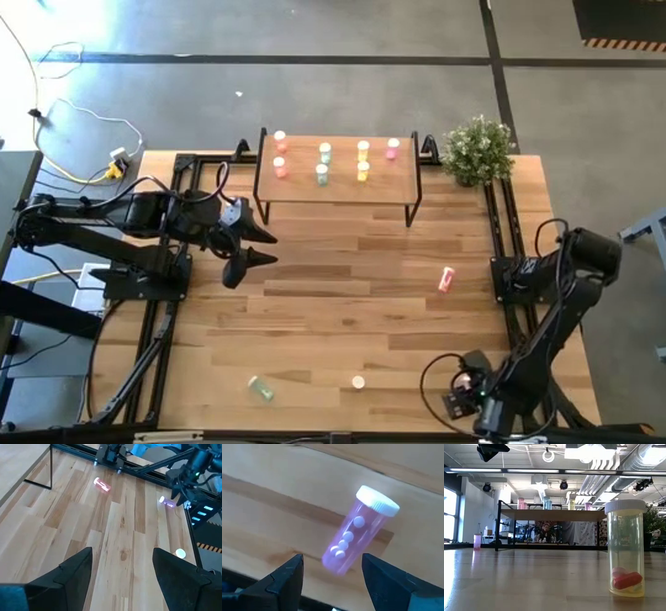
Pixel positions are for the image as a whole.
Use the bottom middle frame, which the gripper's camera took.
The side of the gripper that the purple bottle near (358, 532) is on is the right.
